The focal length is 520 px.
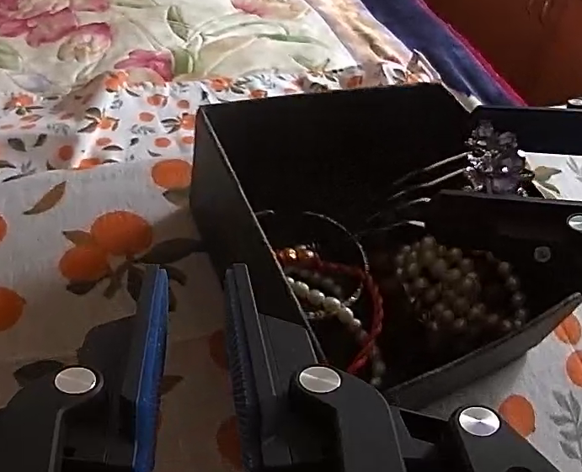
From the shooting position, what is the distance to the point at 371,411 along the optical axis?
7.4 cm

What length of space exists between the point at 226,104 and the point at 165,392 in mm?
111

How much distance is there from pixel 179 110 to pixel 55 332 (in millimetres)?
569

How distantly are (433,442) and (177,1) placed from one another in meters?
1.011

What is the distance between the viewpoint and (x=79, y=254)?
20.5 cm

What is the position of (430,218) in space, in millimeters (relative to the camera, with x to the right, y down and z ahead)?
(43, -4, 155)

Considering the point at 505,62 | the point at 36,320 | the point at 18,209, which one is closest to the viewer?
the point at 36,320

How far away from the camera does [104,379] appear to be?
0.251 ft

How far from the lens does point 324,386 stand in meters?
0.079

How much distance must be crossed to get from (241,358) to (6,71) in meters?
0.788

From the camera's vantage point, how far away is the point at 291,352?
3.60 inches

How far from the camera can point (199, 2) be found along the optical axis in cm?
93.6

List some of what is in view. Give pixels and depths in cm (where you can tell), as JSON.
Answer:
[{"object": "black open box", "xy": [266, 144], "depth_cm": 21.5}, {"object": "pearl string", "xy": [451, 278]}, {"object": "comb", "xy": [502, 161], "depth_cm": 17.8}, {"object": "floral quilt", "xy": [64, 18], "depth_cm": 81.5}]

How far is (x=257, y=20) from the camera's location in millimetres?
931

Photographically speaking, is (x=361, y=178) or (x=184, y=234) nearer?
(x=184, y=234)

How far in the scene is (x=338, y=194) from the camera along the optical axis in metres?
0.244

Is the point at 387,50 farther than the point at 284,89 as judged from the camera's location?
Yes

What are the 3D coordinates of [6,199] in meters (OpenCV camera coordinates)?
(-0.129, -0.014, 0.212)
